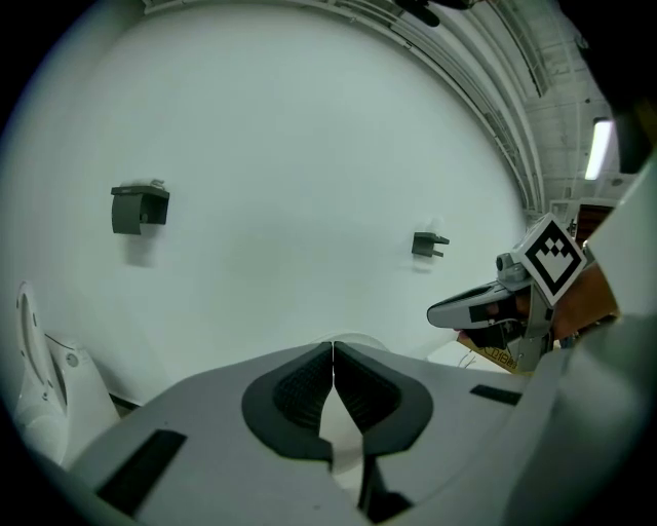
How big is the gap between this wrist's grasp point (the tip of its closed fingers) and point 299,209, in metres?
0.447

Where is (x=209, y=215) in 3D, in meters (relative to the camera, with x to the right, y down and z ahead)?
(-0.361, -0.148, 0.381)

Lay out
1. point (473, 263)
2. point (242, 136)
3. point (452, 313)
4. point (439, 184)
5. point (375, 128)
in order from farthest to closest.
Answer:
point (473, 263) → point (439, 184) → point (375, 128) → point (242, 136) → point (452, 313)

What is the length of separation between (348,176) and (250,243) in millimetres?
406

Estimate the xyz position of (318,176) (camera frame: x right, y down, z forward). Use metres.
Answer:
(-0.043, -0.297, 0.477)

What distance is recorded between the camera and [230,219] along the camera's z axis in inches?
16.00

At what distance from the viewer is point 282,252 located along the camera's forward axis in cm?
48.0

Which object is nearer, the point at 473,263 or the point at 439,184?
the point at 439,184

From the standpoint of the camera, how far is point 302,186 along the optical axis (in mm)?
464

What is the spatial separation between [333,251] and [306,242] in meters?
0.099

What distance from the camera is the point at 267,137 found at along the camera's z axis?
39.3cm

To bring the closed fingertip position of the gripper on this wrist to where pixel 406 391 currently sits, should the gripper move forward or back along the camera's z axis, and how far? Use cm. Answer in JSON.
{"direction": "back", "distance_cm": 5.9}

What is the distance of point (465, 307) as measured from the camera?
0.421ft

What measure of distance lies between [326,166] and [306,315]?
53.0 centimetres

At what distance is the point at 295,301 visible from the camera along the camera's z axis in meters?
0.521

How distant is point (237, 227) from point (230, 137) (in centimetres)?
29.8

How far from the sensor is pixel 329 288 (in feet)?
1.834

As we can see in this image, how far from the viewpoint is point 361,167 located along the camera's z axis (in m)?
0.524

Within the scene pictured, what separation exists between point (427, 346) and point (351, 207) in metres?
1.018

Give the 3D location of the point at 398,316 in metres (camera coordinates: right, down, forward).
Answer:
(0.335, 0.259, 0.718)

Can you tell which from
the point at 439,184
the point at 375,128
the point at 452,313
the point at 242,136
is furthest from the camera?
the point at 439,184

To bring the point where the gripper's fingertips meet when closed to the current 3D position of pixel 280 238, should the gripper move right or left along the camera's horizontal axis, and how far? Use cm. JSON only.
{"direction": "left", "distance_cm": 16.7}

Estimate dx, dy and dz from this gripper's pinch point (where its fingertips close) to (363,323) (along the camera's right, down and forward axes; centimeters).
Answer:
(13.3, 20.0, 53.5)

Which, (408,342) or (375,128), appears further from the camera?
(408,342)

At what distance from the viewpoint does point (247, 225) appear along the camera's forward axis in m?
0.428

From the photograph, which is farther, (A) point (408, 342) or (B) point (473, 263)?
(B) point (473, 263)

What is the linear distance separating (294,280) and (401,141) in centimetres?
77.2
